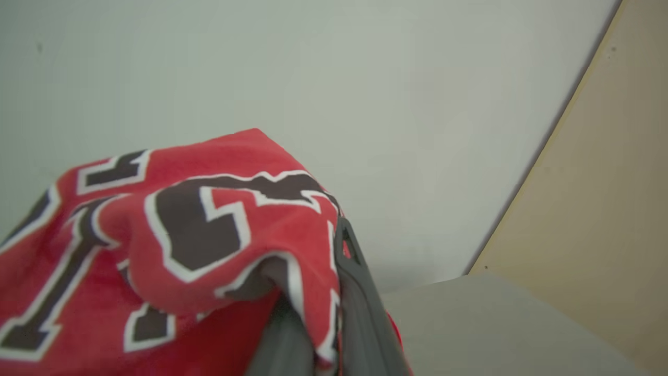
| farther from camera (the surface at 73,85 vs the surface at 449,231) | surface at 449,231 |
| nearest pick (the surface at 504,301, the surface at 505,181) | surface at 504,301 |
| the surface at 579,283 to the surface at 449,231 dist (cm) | 42 |
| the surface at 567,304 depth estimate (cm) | 79 |
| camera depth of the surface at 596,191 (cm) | 72 |
